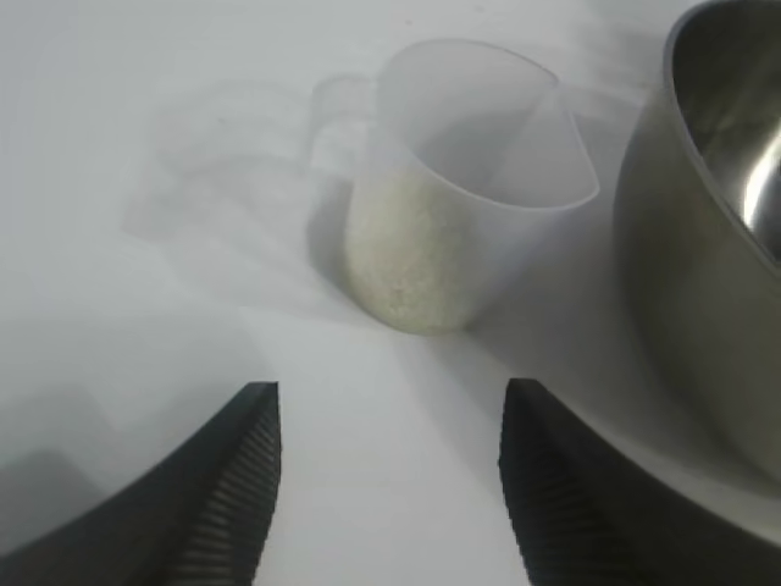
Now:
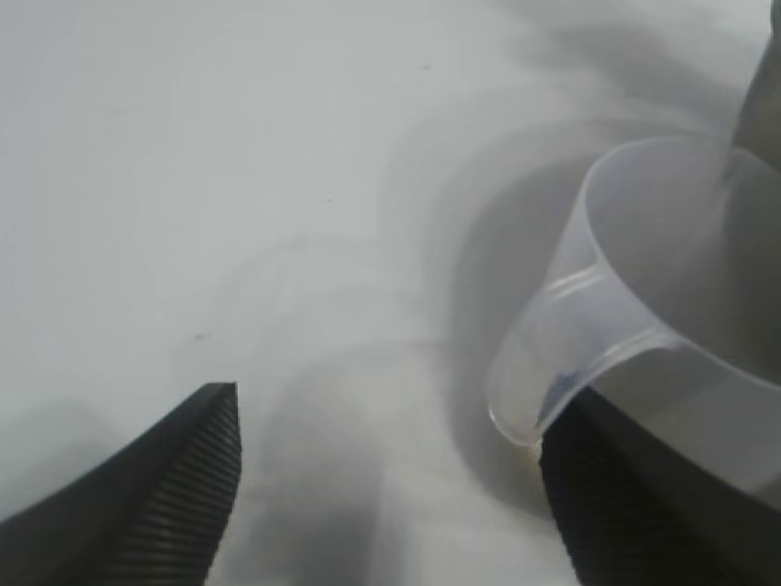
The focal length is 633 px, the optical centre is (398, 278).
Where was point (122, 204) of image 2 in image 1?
[177, 23]
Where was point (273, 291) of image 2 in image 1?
[251, 107]
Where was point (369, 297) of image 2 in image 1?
[316, 134]
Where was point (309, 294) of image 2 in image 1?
[274, 118]
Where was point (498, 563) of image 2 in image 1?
[304, 292]
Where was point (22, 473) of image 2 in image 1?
[47, 141]
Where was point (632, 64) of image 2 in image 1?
[653, 56]
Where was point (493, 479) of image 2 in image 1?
[331, 255]
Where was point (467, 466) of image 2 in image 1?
[319, 243]
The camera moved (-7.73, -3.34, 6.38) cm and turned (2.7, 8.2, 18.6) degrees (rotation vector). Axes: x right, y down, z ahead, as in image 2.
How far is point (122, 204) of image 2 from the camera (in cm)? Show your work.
Match in image 1: (177, 23)
Lens distortion: small
Corrected for the turn = (177, 23) rotated by (-2.7, -8.2, -18.6) degrees = (4, 143)
Shift in x = 4 - 122 = -118 px
Pixels from centre = 4 - 398 = -394 px
Depth = (focal length * move right - pixels from centre * move ahead) / shift = (633 * (-7.73) - (-394) * 6.38) / (-118) = (-4893.09 - (-2513.72)) / (-118) = -2379.37 / (-118) = 20.2 cm
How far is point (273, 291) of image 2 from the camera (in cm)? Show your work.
Match in image 1: (251, 107)
Lens distortion: small
Corrected for the turn = (251, 107) rotated by (-2.7, -8.2, -18.6) degrees = (110, 203)
Shift in x = 110 - 273 = -163 px
Pixels from centre = 110 - 398 = -288 px
Depth = (focal length * move right - pixels from centre * move ahead) / shift = (633 * (-7.73) - (-288) * 6.38) / (-163) = (-4893.09 - (-1837.44)) / (-163) = -3055.65 / (-163) = 18.7 cm
